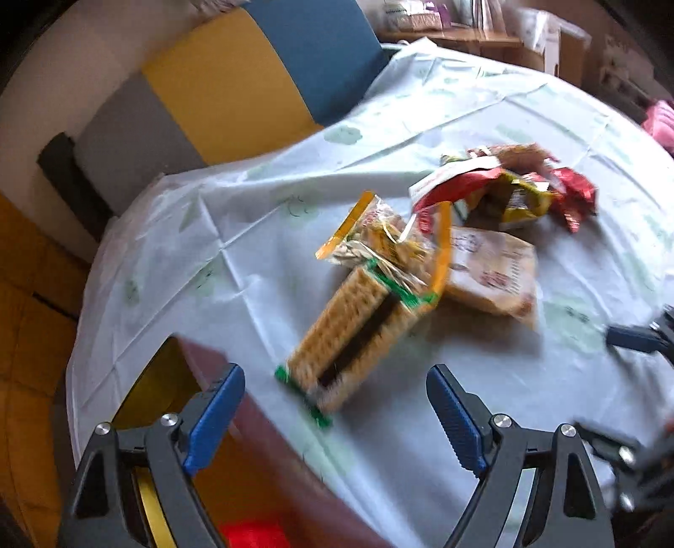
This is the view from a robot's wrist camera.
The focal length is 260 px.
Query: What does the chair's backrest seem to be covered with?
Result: It seems to be covered with fabric.
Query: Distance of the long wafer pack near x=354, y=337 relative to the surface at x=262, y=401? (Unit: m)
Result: 0.089
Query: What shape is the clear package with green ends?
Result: It is a rectangular block, longer than it is wide.
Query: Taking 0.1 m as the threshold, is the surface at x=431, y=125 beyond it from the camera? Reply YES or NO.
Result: YES.
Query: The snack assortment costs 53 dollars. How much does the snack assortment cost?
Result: The snack assortment costs 53 dollars.
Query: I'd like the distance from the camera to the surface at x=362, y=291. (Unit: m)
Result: 0.148
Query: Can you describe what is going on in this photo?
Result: Several packaged snacks and shiny wrappers lie on a table covered with a pale, creased cloth. Black gripper jaws with blue pads reach in from the bottom, next to an open box. A chair with grey, yellow and blue sections stands behind the table.
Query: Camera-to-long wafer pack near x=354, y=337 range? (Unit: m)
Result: 0.147
